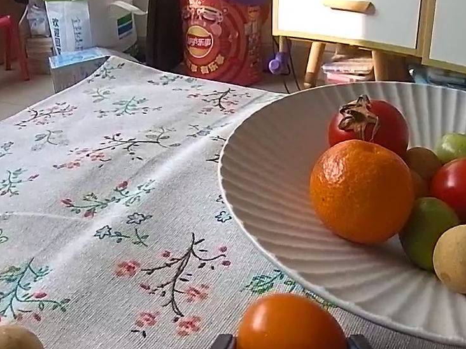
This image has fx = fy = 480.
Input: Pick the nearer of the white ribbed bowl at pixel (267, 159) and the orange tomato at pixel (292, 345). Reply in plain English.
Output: Comparing the white ribbed bowl at pixel (267, 159) with the orange tomato at pixel (292, 345), the nearer to the camera is the orange tomato.
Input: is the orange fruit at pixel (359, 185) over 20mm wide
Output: yes
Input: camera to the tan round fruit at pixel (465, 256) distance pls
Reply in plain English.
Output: The z-distance from the camera to the tan round fruit at pixel (465, 256) is 158mm.
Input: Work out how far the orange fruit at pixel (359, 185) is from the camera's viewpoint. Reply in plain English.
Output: Measured from the camera, the orange fruit at pixel (359, 185) is 173mm away.
